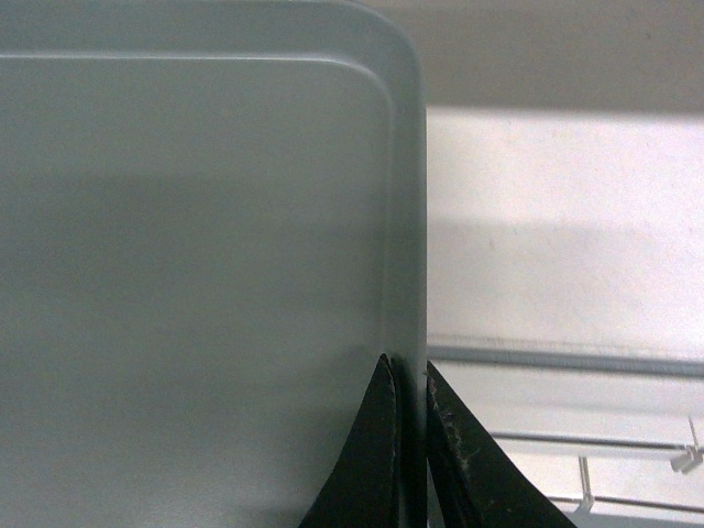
(1) Which is nearer in depth, the spot at (341, 376) or the spot at (449, 352)? Format: JSON
Solution: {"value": "spot at (341, 376)"}
(2) Which is at less depth: the spot at (234, 385) or the spot at (282, 103)? Format: JSON
Solution: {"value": "spot at (234, 385)"}
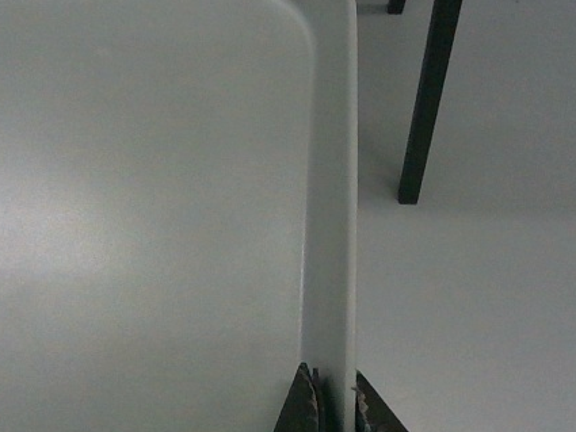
(3) Which is at less depth: the spot at (222, 382) or the spot at (286, 157)? Format: JSON
Solution: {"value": "spot at (222, 382)"}
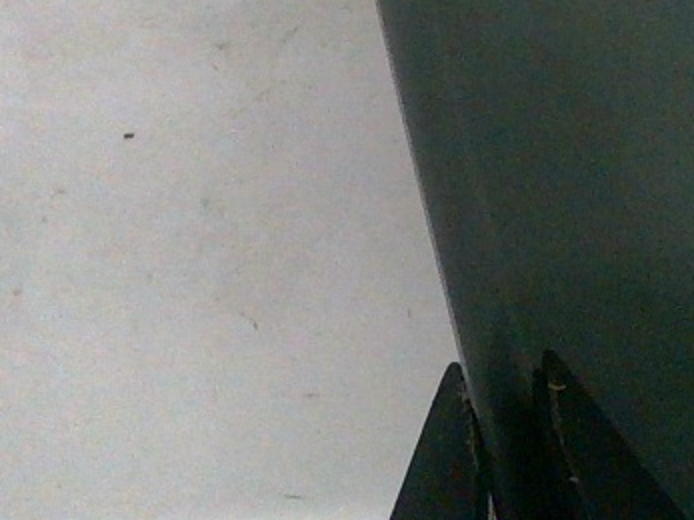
(4) Which is at less depth: the spot at (511, 127) or the spot at (295, 93)? Format: JSON
Solution: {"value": "spot at (511, 127)"}
